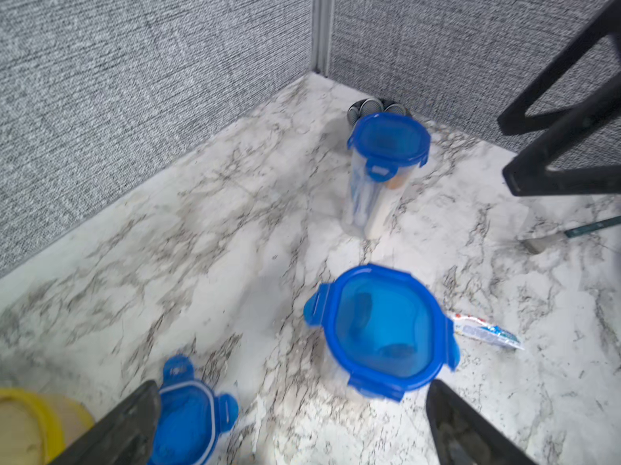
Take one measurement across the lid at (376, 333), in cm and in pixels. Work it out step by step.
True span ≈ 8.2 cm
Edges: (337, 361), (432, 296)
Span in pixels = √((432 − 337)² + (361 − 296)²) = 115 px
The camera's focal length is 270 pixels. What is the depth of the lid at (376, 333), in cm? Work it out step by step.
Depth = focal length × true span / span in pixels = 270 × 8.2 / 115 = 19.3 cm
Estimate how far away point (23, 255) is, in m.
0.39
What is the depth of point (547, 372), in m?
0.30
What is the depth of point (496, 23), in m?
0.46
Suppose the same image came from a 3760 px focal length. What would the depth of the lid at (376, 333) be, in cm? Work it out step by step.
Depth = focal length × true span / span in pixels = 3760 × 8.2 / 115 = 268.1 cm
